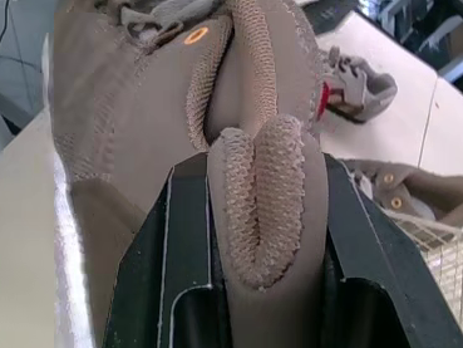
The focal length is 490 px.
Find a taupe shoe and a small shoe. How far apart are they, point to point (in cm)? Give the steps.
Taupe shoe: at (185, 53), depth ~ 12.7 cm
Small shoe: at (360, 91), depth ~ 55.9 cm
Difference in the image plane ~ 17.6 cm
Depth difference = 55.9 - 12.7 = 43.2 cm
Total distance = sqrt(difference in the image plane**2 + depth difference**2) = sqrt(17.6**2 + 43.2**2) = 46.6 cm
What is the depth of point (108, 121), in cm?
12.9
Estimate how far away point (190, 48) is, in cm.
12.7
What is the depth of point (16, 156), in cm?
40.2
